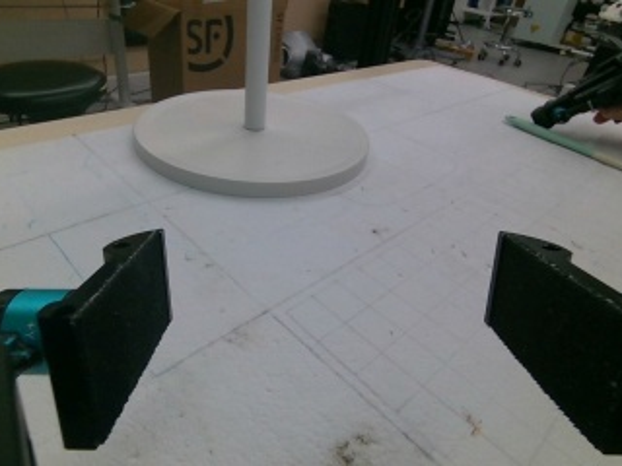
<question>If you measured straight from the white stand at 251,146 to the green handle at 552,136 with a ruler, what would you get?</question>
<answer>36.9 cm.</answer>
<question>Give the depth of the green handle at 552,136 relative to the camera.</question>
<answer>50.8 cm.</answer>
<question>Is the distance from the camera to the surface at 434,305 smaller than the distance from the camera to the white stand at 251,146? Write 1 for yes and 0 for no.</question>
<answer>1</answer>
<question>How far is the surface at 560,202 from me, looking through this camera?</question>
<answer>37.6 cm.</answer>
